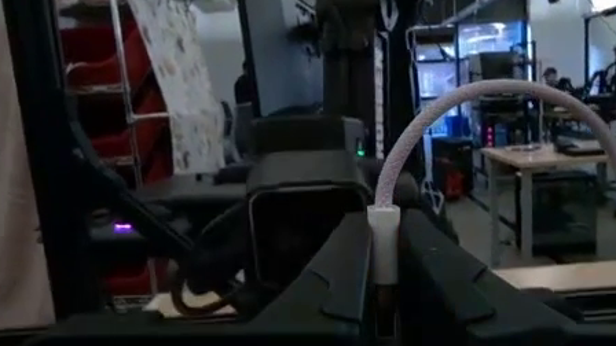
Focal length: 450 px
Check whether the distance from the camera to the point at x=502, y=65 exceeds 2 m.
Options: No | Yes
Yes
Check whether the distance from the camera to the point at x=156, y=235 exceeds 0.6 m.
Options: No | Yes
No
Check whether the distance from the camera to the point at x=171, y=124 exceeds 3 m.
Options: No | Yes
No
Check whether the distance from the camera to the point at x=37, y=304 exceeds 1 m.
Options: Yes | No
Yes
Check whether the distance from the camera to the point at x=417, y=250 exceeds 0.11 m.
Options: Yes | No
No
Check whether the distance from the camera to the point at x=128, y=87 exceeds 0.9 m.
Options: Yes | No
Yes
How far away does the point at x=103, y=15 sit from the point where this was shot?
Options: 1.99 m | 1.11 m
1.99 m
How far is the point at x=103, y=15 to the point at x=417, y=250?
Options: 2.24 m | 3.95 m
2.24 m
